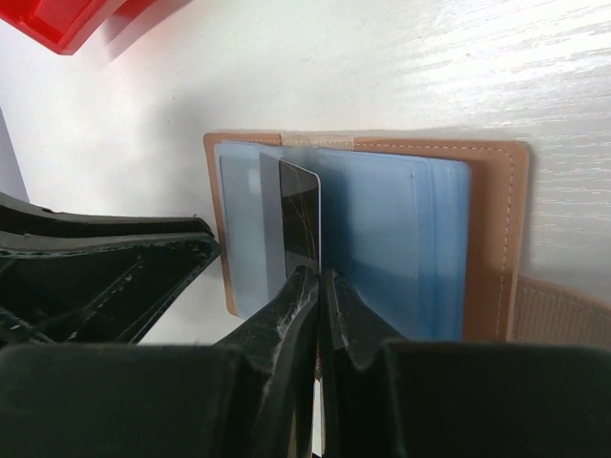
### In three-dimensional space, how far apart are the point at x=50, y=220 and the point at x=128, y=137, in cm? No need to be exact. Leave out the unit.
11

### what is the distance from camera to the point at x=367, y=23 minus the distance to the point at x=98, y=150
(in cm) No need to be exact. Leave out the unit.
-21

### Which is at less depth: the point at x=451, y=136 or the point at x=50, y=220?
point at x=451, y=136

